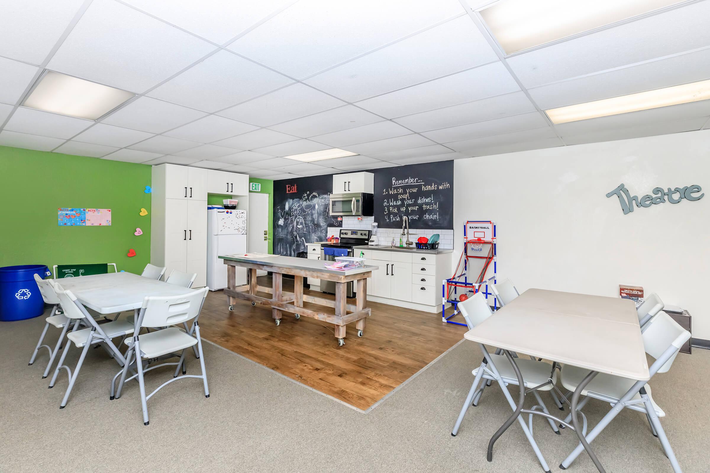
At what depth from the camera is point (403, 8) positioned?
5.57 feet

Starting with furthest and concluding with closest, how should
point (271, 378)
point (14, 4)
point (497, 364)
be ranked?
point (271, 378)
point (497, 364)
point (14, 4)

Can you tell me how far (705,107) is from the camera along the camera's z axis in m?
2.99

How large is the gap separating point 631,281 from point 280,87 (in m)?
4.57

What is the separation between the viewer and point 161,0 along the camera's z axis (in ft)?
5.36

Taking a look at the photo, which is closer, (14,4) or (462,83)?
(14,4)

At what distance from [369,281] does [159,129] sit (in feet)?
12.4

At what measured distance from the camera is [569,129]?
147 inches

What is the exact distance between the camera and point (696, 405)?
8.49 ft

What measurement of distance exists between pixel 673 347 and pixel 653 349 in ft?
1.57

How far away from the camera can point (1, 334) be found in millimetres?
3938

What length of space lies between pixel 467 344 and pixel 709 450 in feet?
6.59

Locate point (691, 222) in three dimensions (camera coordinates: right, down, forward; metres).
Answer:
(3.78, -0.16, 3.81)

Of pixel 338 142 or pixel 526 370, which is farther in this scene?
pixel 338 142

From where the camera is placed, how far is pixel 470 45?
203 centimetres

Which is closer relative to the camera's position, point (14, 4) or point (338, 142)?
point (14, 4)

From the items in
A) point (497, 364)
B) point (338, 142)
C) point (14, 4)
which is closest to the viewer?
point (14, 4)

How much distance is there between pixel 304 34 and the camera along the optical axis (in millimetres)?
1921

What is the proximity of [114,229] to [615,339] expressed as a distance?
22.0 feet

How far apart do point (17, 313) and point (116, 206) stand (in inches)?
78.5

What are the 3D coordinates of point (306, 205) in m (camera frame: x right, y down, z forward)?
(-1.07, -0.69, 7.54)

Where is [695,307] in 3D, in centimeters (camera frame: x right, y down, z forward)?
(385, 81, 384)

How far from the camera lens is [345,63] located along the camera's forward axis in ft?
7.39
